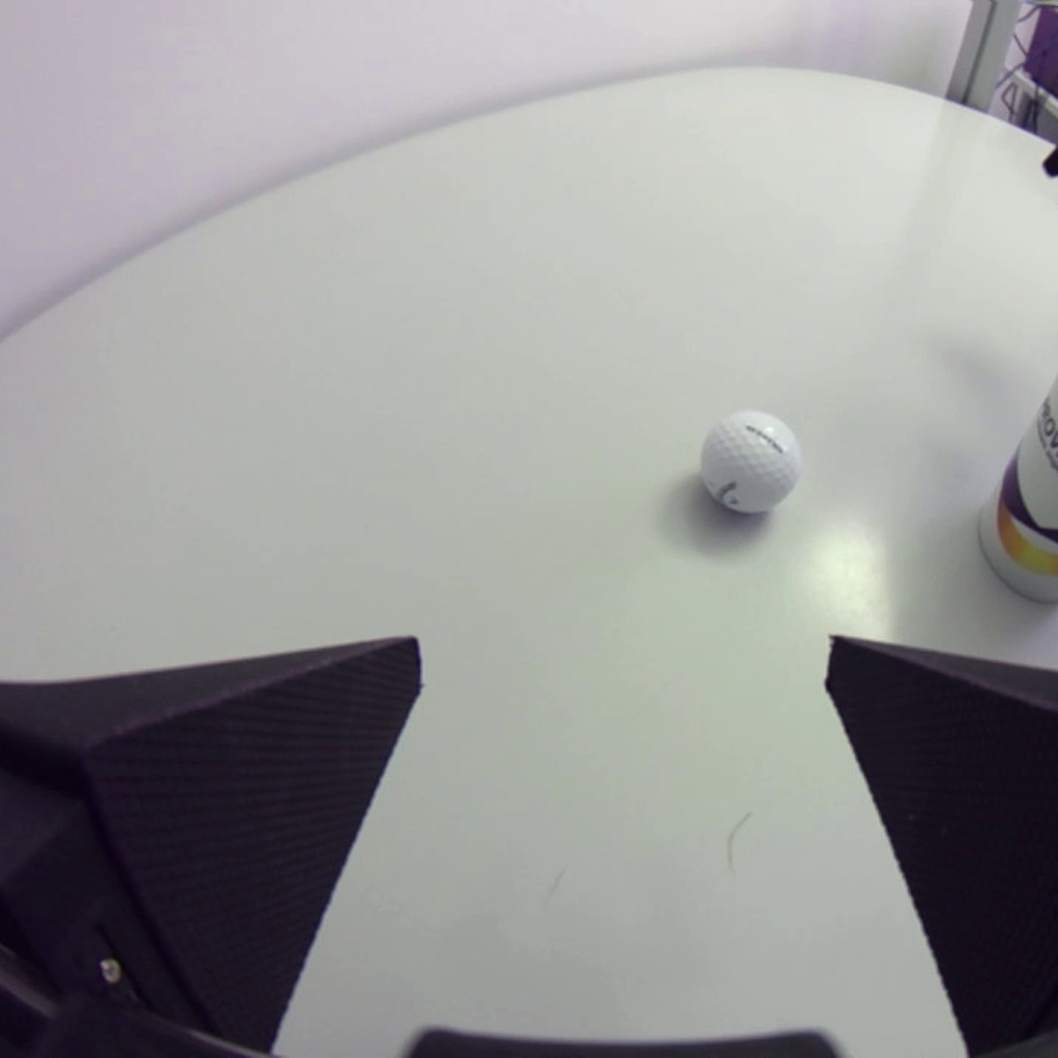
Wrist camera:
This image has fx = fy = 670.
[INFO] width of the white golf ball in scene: 4 cm
